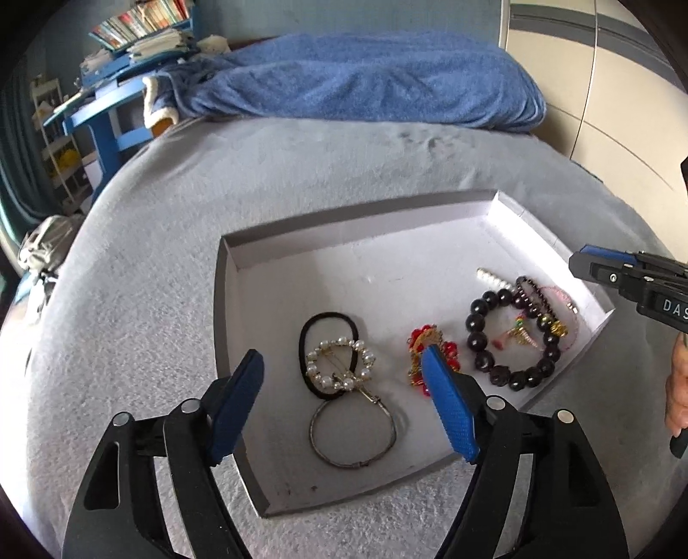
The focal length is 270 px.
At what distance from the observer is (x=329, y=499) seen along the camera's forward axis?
0.102m

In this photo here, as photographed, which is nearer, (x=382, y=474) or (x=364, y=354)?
(x=382, y=474)

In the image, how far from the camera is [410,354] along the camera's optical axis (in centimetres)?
16.3

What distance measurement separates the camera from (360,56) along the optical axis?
2.199 feet

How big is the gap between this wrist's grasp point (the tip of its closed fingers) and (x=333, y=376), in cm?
2.9

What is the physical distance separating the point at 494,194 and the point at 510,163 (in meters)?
0.323

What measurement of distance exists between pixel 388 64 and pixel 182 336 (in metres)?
0.937

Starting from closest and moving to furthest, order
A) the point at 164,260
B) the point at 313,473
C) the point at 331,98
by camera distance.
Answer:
1. the point at 313,473
2. the point at 164,260
3. the point at 331,98

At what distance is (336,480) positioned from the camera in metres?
0.109

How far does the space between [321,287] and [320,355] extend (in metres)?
0.058

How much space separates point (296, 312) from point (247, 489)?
124 mm

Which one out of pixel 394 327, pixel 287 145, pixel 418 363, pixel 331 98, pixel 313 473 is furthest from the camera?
pixel 331 98

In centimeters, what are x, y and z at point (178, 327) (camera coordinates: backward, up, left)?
(-17.0, -3.3, 12.5)

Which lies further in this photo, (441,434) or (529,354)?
(529,354)

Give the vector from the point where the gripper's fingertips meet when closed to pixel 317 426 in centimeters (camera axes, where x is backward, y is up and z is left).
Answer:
(0.1, -4.3, 1.4)

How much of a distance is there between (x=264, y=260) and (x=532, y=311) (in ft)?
0.739

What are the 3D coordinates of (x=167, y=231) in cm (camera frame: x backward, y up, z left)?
(-25.1, 6.0, 20.2)

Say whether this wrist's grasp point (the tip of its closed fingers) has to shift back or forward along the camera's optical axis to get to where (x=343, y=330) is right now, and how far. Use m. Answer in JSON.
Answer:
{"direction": "forward", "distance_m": 0.044}

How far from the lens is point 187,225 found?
0.260 m

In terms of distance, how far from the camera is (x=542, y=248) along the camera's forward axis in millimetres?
218

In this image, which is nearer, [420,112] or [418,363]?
[418,363]

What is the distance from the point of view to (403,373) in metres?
0.154

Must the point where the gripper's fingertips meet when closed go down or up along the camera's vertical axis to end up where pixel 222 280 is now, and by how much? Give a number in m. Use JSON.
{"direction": "up", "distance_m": 0.037}

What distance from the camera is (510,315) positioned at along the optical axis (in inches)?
7.11

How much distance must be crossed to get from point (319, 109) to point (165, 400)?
778 mm

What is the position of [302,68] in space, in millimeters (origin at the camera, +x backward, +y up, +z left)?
(-615, 673, 130)

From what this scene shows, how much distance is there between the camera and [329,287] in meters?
0.201
